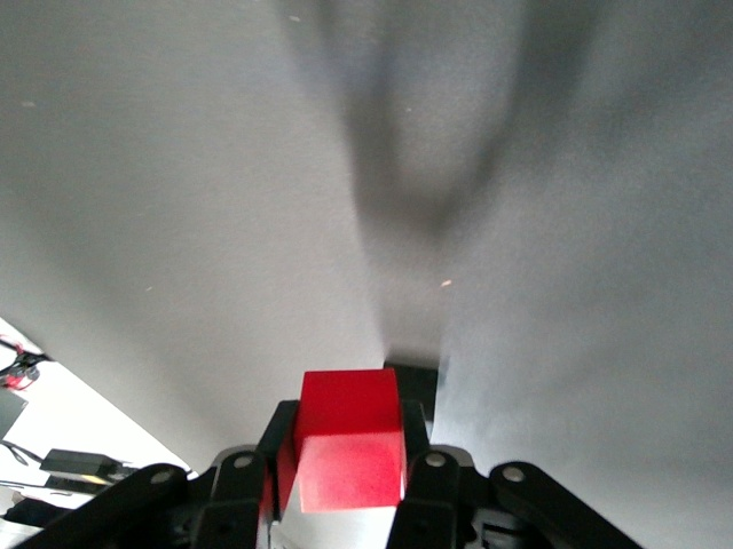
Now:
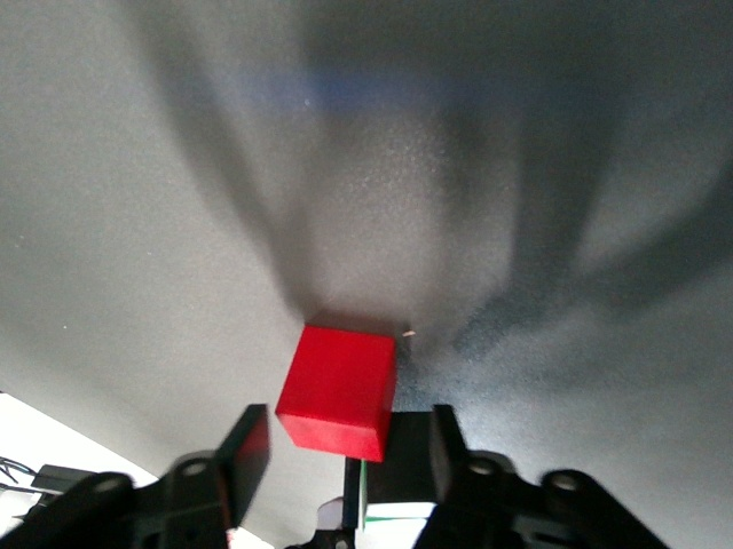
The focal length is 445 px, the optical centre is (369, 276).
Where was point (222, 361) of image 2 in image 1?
[283, 316]
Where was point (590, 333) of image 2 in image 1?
[578, 278]
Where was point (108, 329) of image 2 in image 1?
[189, 289]
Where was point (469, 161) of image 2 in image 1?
[507, 151]
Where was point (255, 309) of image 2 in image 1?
[327, 265]
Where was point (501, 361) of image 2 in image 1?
[511, 305]
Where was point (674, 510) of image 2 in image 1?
[635, 443]
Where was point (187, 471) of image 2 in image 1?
on the gripper
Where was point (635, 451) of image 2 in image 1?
[607, 384]
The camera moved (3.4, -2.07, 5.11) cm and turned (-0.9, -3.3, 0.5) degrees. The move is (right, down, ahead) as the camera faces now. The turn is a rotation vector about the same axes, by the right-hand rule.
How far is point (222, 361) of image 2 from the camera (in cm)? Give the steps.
Match in image 1: (283, 316)
Lens distortion: small
Corrected for the turn = (283, 316) rotated by (0.9, 3.3, -0.5) degrees = (310, 309)
Shift in x = 310 - 222 = 88 px
Pixels from centre = 310 - 369 = -59 px
Depth = (focal length × move right - pixels from centre × move ahead) / shift = (445 × 3.4 - (-59) × 5.11) / 88 = (1513 - (-301.49)) / 88 = 1814.49 / 88 = 20.6 cm
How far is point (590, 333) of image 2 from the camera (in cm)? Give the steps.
Match in image 1: (578, 278)
Lens distortion: small
Corrected for the turn = (578, 278) rotated by (0.9, 3.3, -0.5) degrees = (610, 269)
Shift in y = 269 - 333 = -64 px
Pixels from centre = 269 - 276 = -7 px
Depth = (focal length × move down - pixels from centre × move ahead) / shift = (445 × (-2.07) - (-7) × 5.11) / (-64) = (-921.15 - (-35.77)) / (-64) = -885.38 / (-64) = 13.8 cm
